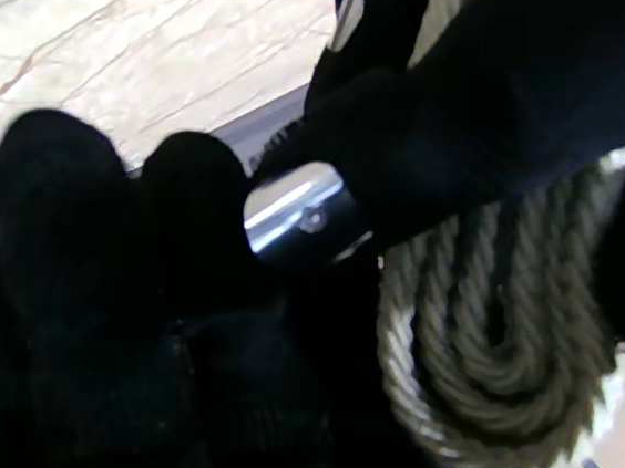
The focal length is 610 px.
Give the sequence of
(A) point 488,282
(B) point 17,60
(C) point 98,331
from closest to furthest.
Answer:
(C) point 98,331, (A) point 488,282, (B) point 17,60

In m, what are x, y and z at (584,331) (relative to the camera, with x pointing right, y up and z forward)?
(0.038, -0.014, 0.087)

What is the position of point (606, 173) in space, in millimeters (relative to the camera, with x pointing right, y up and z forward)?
(42, 8, 89)

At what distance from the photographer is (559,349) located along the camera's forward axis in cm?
8.9

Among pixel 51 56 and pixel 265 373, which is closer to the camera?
pixel 265 373

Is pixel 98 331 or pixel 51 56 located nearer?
pixel 98 331

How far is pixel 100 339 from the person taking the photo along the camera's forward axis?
72 millimetres

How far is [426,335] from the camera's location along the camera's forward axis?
94 millimetres

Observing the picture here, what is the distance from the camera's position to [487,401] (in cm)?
9.3

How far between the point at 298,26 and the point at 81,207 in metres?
0.401

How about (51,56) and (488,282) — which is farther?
(51,56)

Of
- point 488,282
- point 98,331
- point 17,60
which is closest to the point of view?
point 98,331

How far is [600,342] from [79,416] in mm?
71

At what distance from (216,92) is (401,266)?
0.377 meters

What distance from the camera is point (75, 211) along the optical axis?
0.249 feet

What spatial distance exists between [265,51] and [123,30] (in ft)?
0.502

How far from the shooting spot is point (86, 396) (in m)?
0.071

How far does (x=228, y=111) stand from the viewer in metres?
0.494

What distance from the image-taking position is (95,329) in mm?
72

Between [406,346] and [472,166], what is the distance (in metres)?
0.031

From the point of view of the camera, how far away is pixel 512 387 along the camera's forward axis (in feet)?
0.298

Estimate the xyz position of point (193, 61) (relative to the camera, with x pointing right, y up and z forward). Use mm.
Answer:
(-75, 108, 385)

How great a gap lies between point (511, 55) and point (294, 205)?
3.2 cm
